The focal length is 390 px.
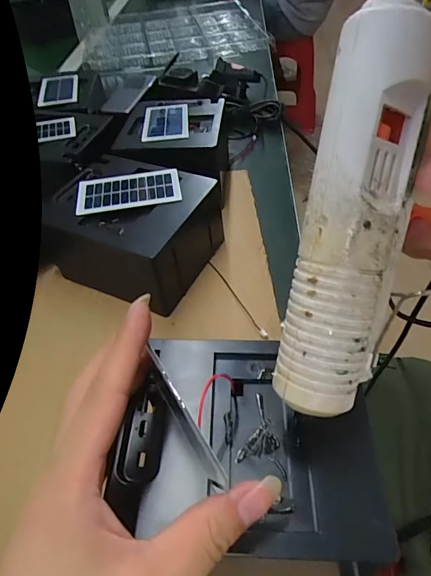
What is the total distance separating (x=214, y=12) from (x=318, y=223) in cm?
102.2

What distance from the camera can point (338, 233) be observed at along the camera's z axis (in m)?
0.16

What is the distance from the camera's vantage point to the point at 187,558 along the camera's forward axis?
0.14 metres

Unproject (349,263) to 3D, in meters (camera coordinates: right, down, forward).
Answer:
(0.055, -0.010, 0.161)

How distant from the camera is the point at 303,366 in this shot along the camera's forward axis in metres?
0.17

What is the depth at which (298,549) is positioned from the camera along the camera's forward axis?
179mm

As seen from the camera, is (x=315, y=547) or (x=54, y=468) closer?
(x=54, y=468)

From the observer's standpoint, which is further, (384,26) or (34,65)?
(34,65)

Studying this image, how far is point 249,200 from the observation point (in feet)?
1.57

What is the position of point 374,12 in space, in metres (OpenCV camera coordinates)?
(0.059, -0.102, 0.146)

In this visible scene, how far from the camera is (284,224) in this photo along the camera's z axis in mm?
460

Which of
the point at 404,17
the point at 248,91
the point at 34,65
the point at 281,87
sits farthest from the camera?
the point at 281,87

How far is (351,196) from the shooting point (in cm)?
15.7

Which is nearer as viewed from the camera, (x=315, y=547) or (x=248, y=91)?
(x=315, y=547)

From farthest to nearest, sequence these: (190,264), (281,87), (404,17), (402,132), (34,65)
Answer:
1. (281,87)
2. (34,65)
3. (190,264)
4. (402,132)
5. (404,17)

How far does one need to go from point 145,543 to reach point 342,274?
5.13 inches

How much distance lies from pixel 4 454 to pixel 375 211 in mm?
300

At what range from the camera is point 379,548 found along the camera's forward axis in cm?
17.9

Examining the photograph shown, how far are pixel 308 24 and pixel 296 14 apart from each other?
0.09 metres

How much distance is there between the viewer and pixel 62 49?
0.94 m

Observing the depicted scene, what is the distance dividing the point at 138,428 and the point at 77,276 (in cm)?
21.7

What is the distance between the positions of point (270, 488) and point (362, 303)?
87 millimetres

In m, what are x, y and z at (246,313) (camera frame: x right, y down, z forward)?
(0.028, 0.023, 0.354)
